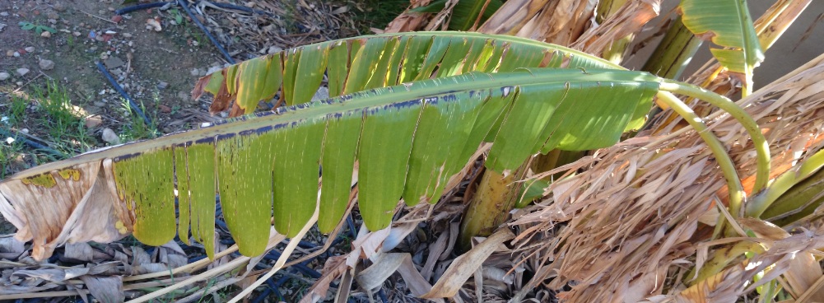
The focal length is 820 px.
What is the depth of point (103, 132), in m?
2.512
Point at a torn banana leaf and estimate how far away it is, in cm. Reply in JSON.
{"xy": [379, 64], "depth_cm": 182.3}
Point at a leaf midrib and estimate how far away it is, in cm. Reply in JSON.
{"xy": [353, 103], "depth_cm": 148.1}
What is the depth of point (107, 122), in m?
2.564
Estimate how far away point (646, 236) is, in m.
1.935
